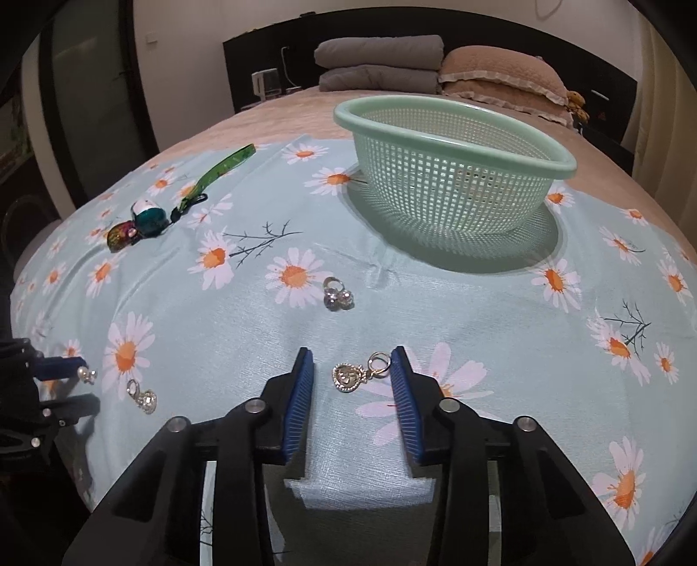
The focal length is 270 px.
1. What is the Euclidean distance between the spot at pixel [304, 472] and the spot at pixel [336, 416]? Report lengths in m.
Approximately 0.03 metres.
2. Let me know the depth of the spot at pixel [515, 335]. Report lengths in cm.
Roughly 13 centimetres from the viewpoint.
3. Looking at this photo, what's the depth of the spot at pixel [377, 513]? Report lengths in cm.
Maybe 7 centimetres.
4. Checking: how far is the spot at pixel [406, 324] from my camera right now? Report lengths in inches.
The camera is 5 inches from the spot at pixel [406, 324].
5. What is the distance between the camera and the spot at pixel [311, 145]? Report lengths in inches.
13 inches.
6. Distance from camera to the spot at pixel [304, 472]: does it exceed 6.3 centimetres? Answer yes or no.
yes
